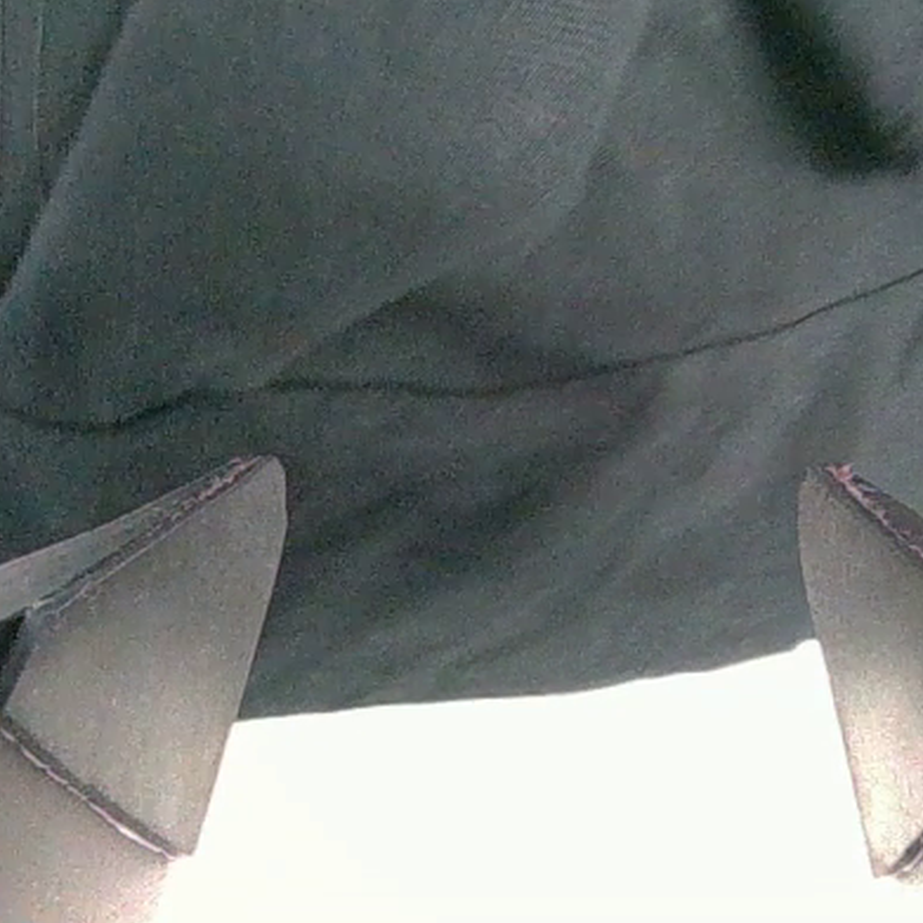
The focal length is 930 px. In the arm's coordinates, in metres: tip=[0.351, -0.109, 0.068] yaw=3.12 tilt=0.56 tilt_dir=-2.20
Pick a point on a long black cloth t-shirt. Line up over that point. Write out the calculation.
Long black cloth t-shirt: pixel (558, 173)
Going straight down, the gripper lands at: (467, 368)
Error right in the picture ≈ 0.017 m
Error up in the picture ≈ 0.039 m
Picture right, in the arm's axes = (cos(yaw), sin(yaw)) = (cos(3.12), sin(3.12)) = (-1.000, 0.022)
Picture up, in the arm's axes = (-sin(yaw), cos(yaw)) = (-0.022, -1.000)
Move = error right × picture right + error up × picture up = 0.017 × (-1.000, 0.022) + 0.039 × (-0.022, -1.000) = (-0.018, -0.039) m
Goal = tip + move = (0.351, -0.109) + (-0.018, -0.039) = (0.333, -0.148) m
Distance to move = √((-0.018)² + (-0.039)²) = 0.043 m
Lined up to begin with (within 0.02 m)? 0.043 ≥ 0.02, so no
